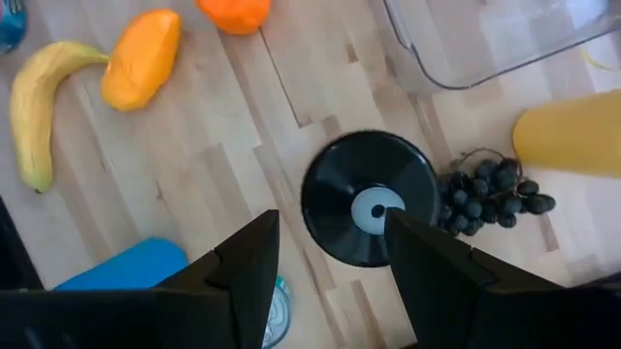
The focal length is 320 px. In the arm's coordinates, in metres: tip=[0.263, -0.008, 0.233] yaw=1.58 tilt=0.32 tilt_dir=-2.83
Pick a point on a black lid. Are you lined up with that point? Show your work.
Black lid: pixel (369, 198)
Where the gripper would land: (338, 210)
Error right in the picture ≈ 0.012 m
Error up in the picture ≈ 0.007 m
Picture right, in the arm's axes = (cos(yaw), sin(yaw)) = (cos(1.58), sin(1.58)) = (-0.009, 1.000)
Picture up, in the arm's axes = (-sin(yaw), cos(yaw)) = (-1.000, -0.009)
Move = error right * picture right + error up * picture up = 0.012 * (-0.009, 1.000) + 0.007 * (-1.000, -0.009) = (-0.007, 0.012) m
Goal = tip + move = (0.263, -0.008) + (-0.007, 0.012) = (0.256, 0.004) m
Length of the move = sqrt((-0.007)^2 + 0.012^2) = 0.014 m
Lined up (within 0.02 m)? 0.014 < 0.02, so yes
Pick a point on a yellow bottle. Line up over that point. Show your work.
Yellow bottle: pixel (572, 131)
Where the gripper would land: (338, 210)
Error right in the picture ≈ 0.191 m
Error up in the picture ≈ 0.042 m
Picture right, in the arm's axes = (cos(yaw), sin(yaw)) = (cos(1.58), sin(1.58)) = (-0.009, 1.000)
Picture up, in the arm's axes = (-sin(yaw), cos(yaw)) = (-1.000, -0.009)
Move = error right * picture right + error up * picture up = 0.191 * (-0.009, 1.000) + 0.042 * (-1.000, -0.009) = (-0.044, 0.191) m
Goal = tip + move = (0.263, -0.008) + (-0.044, 0.191) = (0.219, 0.183) m
Length of the move = sqrt((-0.044)^2 + 0.191^2) = 0.196 m
Lined up before moving (within 0.02 m)? 0.196 >= 0.02, so no
